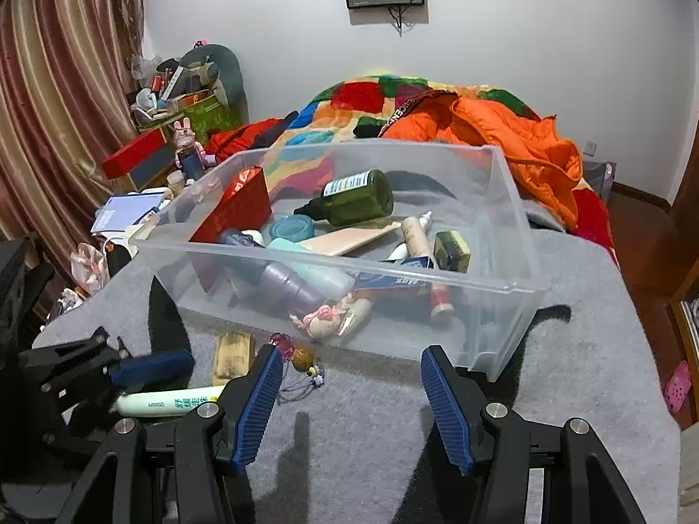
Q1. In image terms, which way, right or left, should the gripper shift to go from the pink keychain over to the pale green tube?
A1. left

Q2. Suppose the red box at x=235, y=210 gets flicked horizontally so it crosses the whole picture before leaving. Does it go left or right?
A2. right

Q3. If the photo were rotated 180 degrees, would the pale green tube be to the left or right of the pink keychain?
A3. right

